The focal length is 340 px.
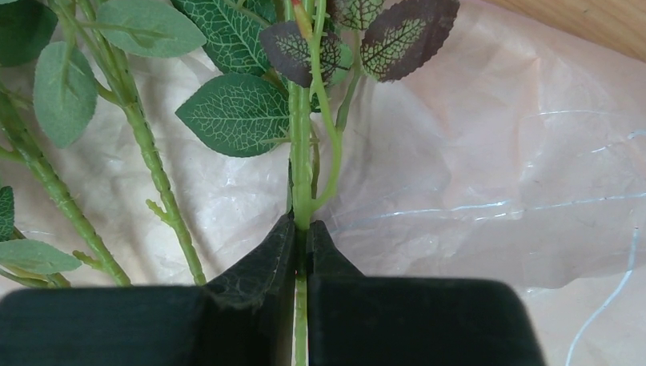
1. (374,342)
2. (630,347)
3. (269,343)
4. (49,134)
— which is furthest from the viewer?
(630,347)

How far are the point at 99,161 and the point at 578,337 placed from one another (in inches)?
8.38

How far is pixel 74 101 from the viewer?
0.110 meters

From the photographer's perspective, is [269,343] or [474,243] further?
[474,243]

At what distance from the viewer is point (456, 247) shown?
0.485 feet

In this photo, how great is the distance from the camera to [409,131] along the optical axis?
136 mm

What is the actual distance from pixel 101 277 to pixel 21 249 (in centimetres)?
3.7

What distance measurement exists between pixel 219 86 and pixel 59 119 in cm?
5.2

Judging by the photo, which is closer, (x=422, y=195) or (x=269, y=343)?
(x=269, y=343)

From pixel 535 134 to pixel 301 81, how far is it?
93 mm

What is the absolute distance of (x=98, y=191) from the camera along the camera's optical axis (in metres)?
0.152

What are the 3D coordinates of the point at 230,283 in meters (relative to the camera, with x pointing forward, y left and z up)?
(0.078, 0.021, -0.023)

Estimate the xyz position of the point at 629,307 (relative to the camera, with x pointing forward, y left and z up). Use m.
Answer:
(0.128, -0.113, -0.046)

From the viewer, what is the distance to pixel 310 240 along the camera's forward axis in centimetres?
11.3

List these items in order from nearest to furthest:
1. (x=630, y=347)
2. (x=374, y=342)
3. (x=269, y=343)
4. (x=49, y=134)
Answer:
(x=374, y=342) < (x=269, y=343) < (x=49, y=134) < (x=630, y=347)

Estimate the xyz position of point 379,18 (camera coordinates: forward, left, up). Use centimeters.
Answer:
(9.5, -1.6, 4.5)

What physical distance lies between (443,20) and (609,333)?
135 millimetres

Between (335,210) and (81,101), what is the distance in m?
0.100

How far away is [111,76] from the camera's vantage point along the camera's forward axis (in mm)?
116

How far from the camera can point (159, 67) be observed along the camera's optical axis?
0.134 meters

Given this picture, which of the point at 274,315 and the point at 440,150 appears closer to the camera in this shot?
the point at 274,315

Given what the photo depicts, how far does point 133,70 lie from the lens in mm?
136

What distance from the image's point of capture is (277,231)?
12.3 cm
